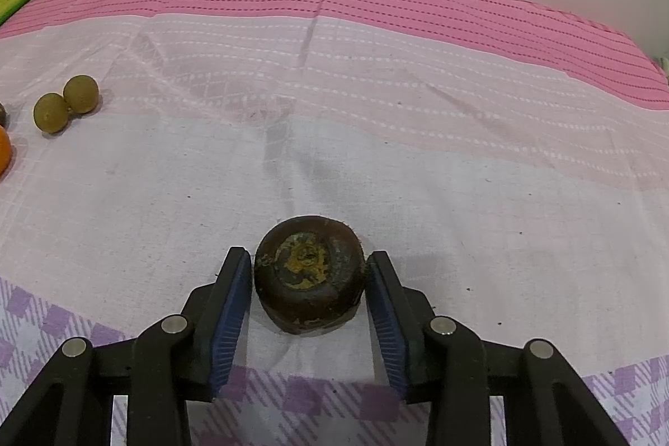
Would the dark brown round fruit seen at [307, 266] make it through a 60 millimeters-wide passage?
Yes
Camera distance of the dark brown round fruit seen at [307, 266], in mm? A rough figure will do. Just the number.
104
